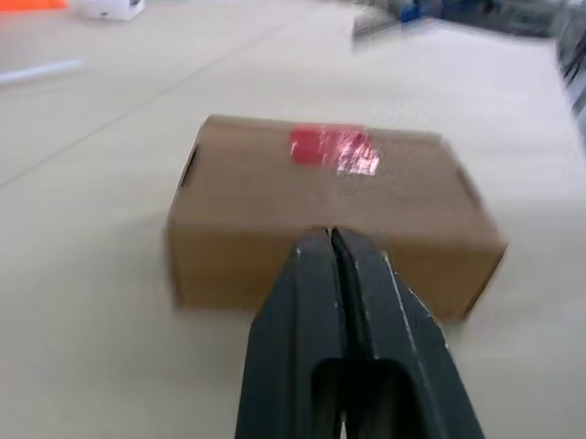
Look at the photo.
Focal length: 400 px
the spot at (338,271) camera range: 7.3cm
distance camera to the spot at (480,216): 19.6cm
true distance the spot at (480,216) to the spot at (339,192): 7.2cm
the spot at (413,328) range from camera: 6.2cm
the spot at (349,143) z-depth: 23.5cm
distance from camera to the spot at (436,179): 21.8cm
